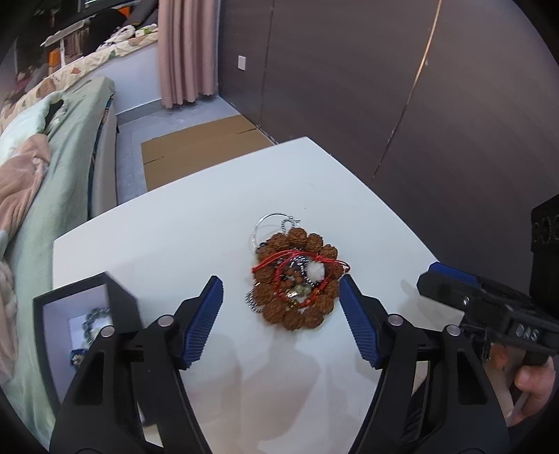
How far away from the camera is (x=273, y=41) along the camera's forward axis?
74.0 cm

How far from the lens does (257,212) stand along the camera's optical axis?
245 mm

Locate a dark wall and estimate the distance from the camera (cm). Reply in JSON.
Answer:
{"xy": [402, 87], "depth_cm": 43.6}

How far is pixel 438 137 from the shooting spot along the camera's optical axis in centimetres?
41.6

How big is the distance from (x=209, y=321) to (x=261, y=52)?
119.8 cm

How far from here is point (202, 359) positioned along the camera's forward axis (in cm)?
14.6

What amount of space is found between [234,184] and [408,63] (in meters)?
0.567

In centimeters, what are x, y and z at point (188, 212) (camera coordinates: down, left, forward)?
(-1.4, 10.7, 23.4)

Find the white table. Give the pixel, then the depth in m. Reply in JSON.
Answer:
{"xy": [196, 224], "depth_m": 0.226}

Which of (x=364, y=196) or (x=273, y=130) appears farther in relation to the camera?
(x=273, y=130)

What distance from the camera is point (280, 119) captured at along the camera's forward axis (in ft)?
3.203

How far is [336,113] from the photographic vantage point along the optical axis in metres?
0.683

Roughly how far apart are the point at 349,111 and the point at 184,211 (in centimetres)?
64.7

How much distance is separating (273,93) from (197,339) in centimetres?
109.8

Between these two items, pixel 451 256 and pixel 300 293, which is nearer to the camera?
pixel 300 293

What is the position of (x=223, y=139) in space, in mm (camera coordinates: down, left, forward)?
(-466, 309, 1096)

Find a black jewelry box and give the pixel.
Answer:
(74, 322)

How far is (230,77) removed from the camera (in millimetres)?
1209

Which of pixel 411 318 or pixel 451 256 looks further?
pixel 451 256

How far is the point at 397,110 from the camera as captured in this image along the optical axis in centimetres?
48.6

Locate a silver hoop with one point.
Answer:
(271, 224)

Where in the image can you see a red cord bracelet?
(297, 267)
